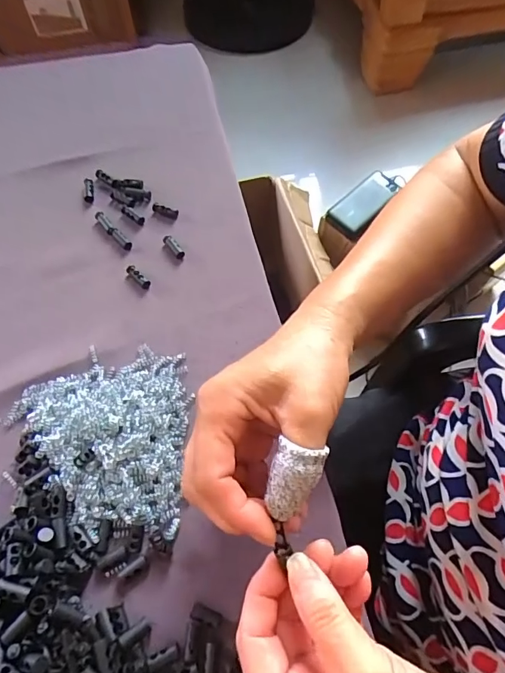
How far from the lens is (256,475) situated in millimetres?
270

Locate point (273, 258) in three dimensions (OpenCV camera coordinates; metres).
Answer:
(0.042, -0.160, 0.926)

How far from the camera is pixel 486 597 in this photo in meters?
0.252

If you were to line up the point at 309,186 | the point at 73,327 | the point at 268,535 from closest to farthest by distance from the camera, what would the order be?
1. the point at 268,535
2. the point at 73,327
3. the point at 309,186

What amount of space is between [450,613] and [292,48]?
166.2cm

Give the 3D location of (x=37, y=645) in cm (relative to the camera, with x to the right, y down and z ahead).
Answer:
(-12.0, 17.2, 25.2)

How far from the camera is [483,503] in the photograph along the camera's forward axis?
27.1 centimetres

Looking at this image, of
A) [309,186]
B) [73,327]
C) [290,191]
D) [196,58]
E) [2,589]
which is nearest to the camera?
[2,589]

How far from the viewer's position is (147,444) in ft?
1.020

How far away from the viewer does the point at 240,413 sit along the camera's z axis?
0.231 m

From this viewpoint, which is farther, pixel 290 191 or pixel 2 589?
pixel 290 191

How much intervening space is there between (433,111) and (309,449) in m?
1.694

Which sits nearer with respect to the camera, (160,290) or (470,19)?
(160,290)

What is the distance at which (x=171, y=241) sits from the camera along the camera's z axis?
403 mm

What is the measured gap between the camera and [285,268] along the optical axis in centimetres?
94.2

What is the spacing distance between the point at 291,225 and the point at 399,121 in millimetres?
948

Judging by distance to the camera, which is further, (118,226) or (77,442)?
(118,226)

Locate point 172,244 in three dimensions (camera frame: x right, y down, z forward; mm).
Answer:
(-71, -81, 401)

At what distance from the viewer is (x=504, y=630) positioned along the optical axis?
244 millimetres

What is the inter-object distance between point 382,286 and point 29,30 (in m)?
1.600

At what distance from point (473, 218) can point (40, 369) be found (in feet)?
1.139

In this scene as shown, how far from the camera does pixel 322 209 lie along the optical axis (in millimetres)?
2209

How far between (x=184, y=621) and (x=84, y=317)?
23.7cm
